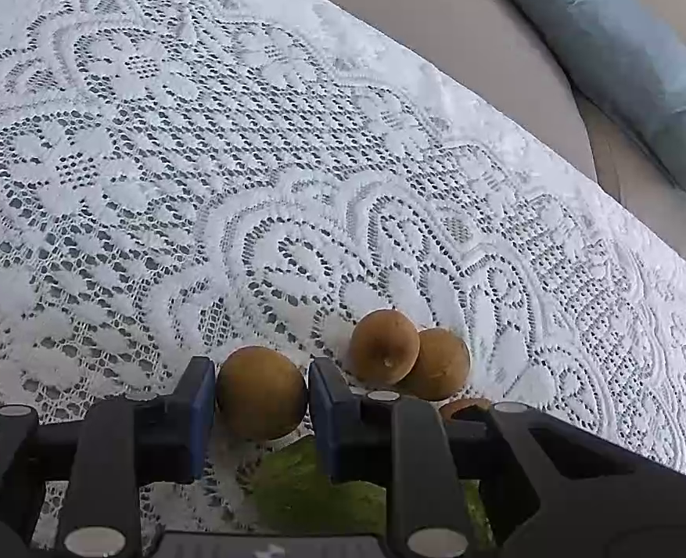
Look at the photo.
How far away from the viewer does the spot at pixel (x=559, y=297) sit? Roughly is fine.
33 centimetres
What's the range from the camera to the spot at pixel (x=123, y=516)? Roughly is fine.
7 centimetres
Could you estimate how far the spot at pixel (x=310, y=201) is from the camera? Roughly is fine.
25 centimetres
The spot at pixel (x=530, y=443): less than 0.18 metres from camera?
yes
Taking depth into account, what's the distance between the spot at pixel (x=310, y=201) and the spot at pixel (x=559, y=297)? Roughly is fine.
17 centimetres
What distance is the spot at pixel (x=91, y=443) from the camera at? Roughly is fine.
8 centimetres
